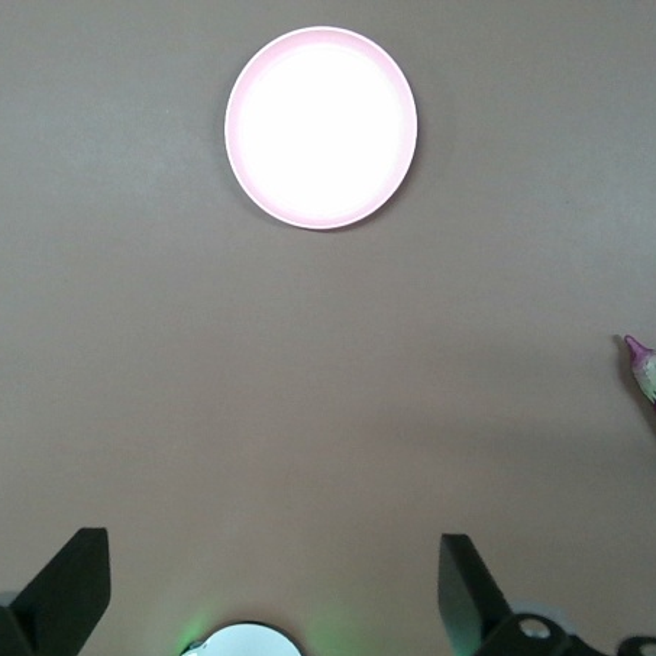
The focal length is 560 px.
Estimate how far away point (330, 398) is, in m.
0.658
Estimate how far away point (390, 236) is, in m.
0.616
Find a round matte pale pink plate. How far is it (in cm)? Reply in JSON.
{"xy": [320, 116], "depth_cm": 59.1}
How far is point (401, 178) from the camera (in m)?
0.578
